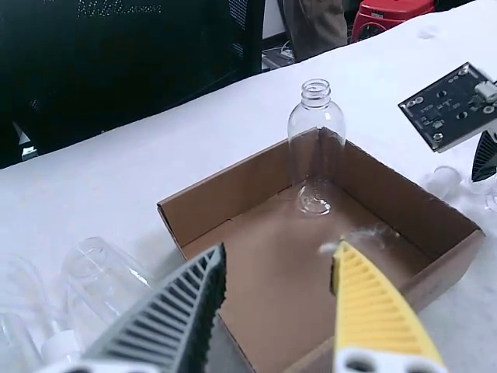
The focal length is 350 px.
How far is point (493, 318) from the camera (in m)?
0.223
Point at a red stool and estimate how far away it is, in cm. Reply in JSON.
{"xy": [378, 15], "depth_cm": 150.9}
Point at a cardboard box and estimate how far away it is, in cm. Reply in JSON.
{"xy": [276, 312], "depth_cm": 24.6}
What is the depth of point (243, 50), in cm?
67.1
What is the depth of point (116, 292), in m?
0.276
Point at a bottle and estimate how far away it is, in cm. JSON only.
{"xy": [316, 123], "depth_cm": 24.9}
